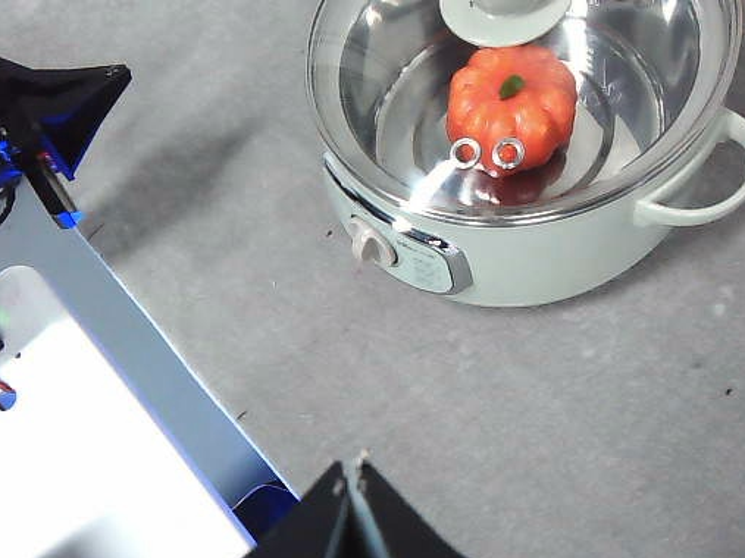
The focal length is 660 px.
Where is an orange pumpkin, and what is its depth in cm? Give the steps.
Location: (513, 91)
Endpoints: (448, 110), (575, 110)
Size in the image = 575 - 448 = 127 px
Real size ~ 7.6 cm
Distance from the camera = focal length * real size / size in the image = 660 * 7.6 / 127 = 39.5 cm
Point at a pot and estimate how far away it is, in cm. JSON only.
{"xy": [540, 235], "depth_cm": 35.4}
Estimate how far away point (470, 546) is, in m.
0.426
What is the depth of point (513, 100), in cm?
39.6
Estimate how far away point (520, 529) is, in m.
0.422
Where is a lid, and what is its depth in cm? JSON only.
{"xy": [651, 81], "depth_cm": 43.5}
